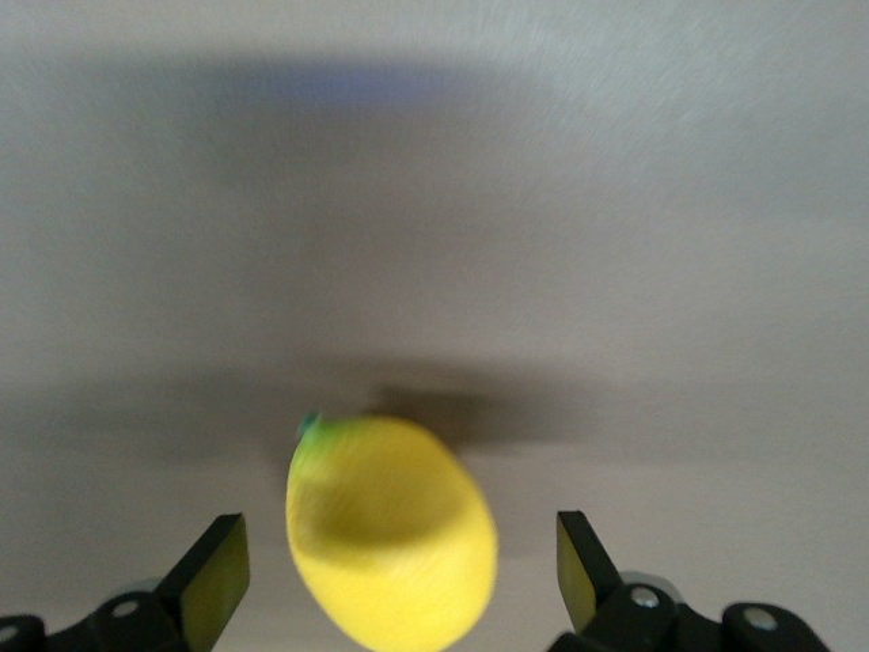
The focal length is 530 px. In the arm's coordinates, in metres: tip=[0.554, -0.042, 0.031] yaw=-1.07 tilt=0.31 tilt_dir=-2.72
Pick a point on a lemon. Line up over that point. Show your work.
Lemon: pixel (394, 537)
Spot straight below the gripper: (403, 519)
Gap right in the picture ≈ -0.001 m
Gap up in the picture ≈ 0.009 m (measured parallel to the ground, though from here the point appears below the landing spot)
Picture right, in the arm's axes = (cos(yaw), sin(yaw)) = (cos(-1.07), sin(-1.07)) = (0.480, -0.877)
Picture up, in the arm's axes = (-sin(yaw), cos(yaw)) = (0.877, 0.480)
Move = gap right * picture right + gap up * picture up = -0.001 * (0.480, -0.877) + 0.009 * (0.877, 0.480) = (0.007, 0.005) m
New position = tip + move = (0.554, -0.042) + (0.007, 0.005) = (0.561, -0.037) m
Length of the move = sqrt(0.007^2 + 0.005^2) = 0.009 m
Lined up to begin with (within 0.02 m)? 0.009 < 0.02, so yes
